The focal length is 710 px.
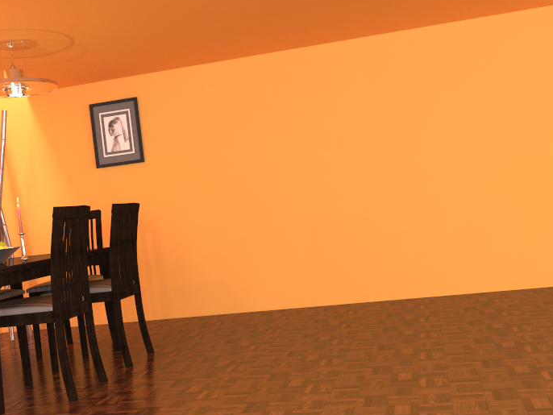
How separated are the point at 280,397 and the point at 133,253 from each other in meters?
1.43

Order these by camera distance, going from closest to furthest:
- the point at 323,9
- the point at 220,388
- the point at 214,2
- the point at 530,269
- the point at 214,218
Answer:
the point at 220,388, the point at 214,2, the point at 323,9, the point at 530,269, the point at 214,218

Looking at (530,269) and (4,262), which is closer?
(4,262)

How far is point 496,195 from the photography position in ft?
14.8

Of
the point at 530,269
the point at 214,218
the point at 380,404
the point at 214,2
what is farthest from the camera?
the point at 214,218

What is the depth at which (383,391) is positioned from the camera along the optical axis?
255 centimetres

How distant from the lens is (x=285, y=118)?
4764mm

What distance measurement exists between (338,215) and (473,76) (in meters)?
1.22

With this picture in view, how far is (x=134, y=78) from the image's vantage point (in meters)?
4.97

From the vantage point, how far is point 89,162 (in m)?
5.05

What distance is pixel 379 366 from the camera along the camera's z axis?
2.92 m

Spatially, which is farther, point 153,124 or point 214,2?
point 153,124

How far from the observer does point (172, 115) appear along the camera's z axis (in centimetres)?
492

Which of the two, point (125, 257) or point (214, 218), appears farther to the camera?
point (214, 218)

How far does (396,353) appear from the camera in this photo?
312cm

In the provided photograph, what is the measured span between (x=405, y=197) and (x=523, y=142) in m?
0.79

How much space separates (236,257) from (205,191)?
1.64ft

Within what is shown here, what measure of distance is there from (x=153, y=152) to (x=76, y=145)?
1.94 ft

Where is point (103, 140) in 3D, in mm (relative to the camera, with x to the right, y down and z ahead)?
(-1220, -472, 5004)

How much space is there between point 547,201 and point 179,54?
246 cm

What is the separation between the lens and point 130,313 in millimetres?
5017

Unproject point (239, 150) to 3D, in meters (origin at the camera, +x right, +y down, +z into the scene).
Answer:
(-0.25, -0.39, 4.83)

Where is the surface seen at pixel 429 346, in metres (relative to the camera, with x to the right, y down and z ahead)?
(0.68, 0.61, 3.19)
